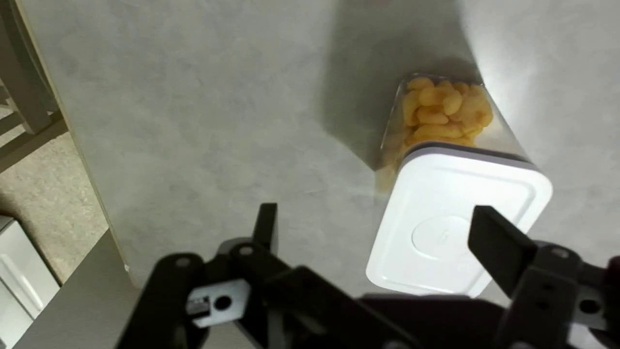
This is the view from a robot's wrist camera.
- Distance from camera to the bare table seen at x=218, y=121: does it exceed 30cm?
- yes
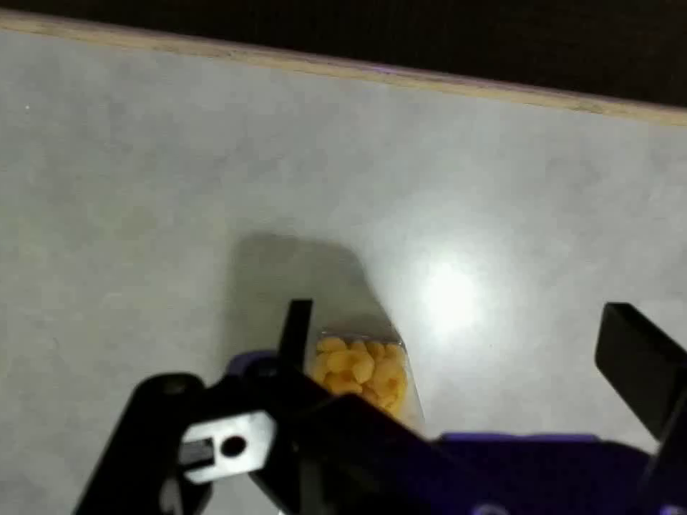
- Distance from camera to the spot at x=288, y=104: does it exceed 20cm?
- yes
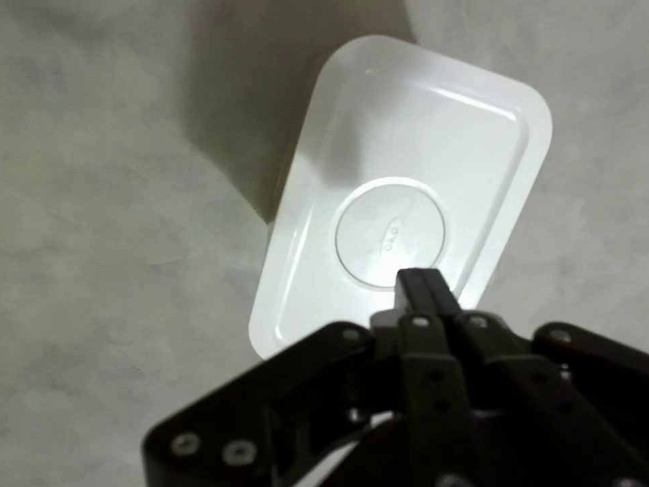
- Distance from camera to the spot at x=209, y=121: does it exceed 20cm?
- yes
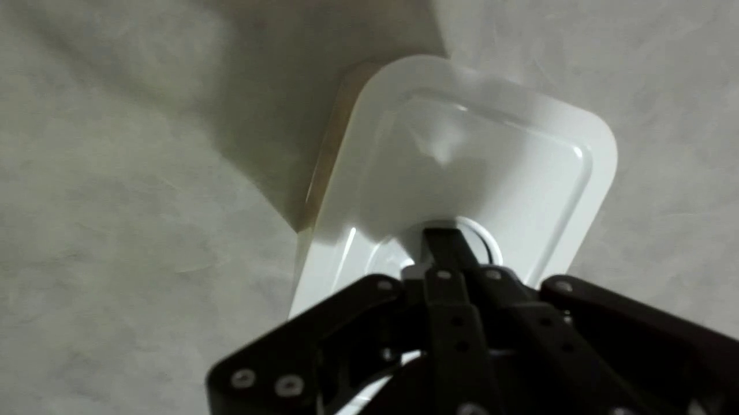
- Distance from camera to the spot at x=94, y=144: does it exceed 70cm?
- no
